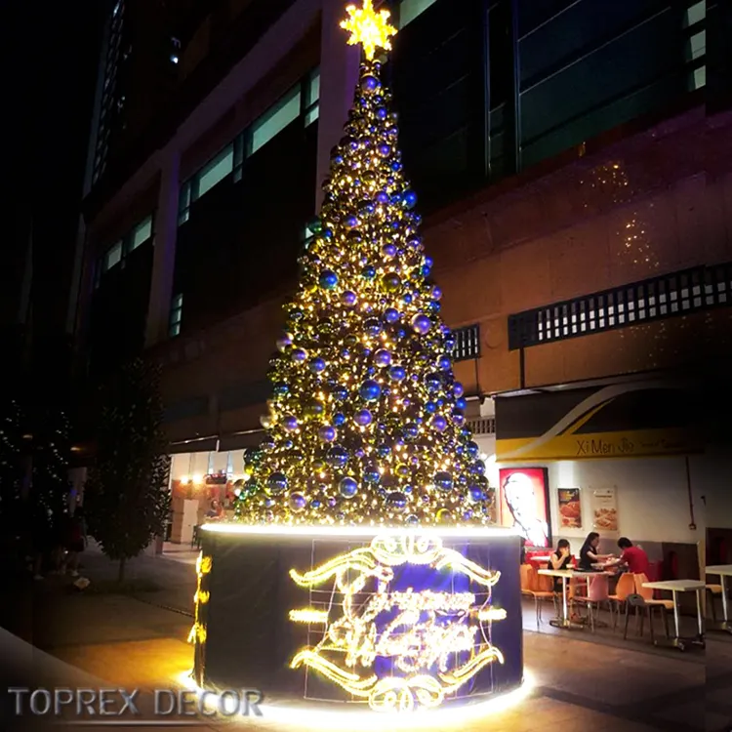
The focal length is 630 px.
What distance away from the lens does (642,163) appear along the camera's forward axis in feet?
27.9

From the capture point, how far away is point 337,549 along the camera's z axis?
5.59 m

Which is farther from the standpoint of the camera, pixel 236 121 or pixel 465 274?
pixel 236 121

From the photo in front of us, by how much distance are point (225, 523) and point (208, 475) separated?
15791 mm

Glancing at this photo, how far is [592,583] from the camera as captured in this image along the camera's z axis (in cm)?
1004

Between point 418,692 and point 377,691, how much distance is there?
359 mm

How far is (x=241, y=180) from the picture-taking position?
19125mm

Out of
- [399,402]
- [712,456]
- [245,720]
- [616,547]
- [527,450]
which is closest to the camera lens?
[245,720]

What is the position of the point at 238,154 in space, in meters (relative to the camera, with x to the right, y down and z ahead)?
(-3.99, -6.62, 19.75)

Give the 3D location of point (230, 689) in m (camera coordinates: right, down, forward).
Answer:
(-1.20, 2.87, 5.58)

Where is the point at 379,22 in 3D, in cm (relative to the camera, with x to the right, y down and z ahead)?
(16, -429, 787)

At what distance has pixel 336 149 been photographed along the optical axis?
7293mm

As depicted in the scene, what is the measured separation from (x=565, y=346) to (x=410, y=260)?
3.87 metres

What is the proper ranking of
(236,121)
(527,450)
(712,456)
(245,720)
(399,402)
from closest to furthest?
(245,720)
(399,402)
(712,456)
(527,450)
(236,121)

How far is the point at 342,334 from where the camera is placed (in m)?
6.44

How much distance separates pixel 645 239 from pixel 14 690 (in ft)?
29.2

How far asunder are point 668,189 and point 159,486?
1242 centimetres

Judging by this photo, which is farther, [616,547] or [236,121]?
[236,121]

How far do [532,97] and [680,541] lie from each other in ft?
27.4

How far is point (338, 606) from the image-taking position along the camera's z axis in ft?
18.1

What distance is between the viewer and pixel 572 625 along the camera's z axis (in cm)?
985

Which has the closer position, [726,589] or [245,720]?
[245,720]

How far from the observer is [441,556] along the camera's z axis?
5.66 meters
